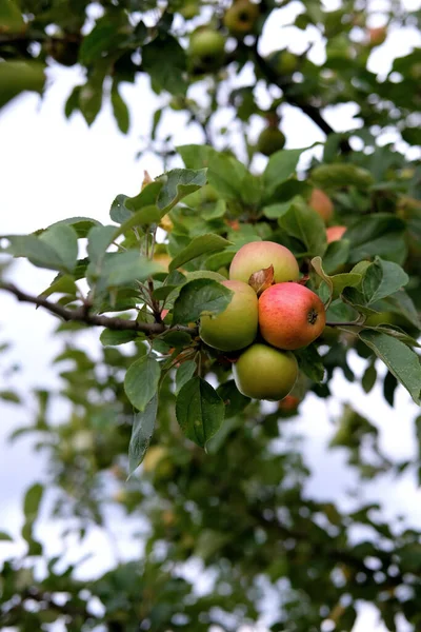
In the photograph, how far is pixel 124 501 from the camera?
3.42 m

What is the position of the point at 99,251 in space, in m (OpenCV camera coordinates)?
(-0.11, -0.07, 0.66)

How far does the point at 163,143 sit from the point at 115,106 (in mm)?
229

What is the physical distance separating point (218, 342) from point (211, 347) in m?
0.09

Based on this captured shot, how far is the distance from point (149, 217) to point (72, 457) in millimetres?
2874

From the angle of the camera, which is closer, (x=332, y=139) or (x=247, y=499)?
(x=332, y=139)

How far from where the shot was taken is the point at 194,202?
1.30 m

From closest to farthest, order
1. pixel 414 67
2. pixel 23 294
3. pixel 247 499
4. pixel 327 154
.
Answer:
1. pixel 23 294
2. pixel 327 154
3. pixel 414 67
4. pixel 247 499

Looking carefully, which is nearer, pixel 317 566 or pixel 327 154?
pixel 327 154

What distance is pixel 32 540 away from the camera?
1.83 metres

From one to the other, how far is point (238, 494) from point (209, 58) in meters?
1.67

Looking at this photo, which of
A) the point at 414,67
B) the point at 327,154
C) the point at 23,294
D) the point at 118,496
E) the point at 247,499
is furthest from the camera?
the point at 118,496

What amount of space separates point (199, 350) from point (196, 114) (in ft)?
5.22

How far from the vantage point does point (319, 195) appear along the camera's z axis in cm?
151

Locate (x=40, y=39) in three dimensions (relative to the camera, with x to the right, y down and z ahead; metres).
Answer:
(-0.48, -0.78, 1.81)

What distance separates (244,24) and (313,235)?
98cm

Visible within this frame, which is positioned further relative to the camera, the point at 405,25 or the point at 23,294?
the point at 405,25

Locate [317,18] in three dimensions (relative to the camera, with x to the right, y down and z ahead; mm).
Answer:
(289, -805, 1734)

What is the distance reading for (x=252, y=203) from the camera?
1301 millimetres

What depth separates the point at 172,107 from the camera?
2.24 m

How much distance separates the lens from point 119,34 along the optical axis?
63.2 inches

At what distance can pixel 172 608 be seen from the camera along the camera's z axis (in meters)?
1.93

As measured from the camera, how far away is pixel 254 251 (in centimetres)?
89
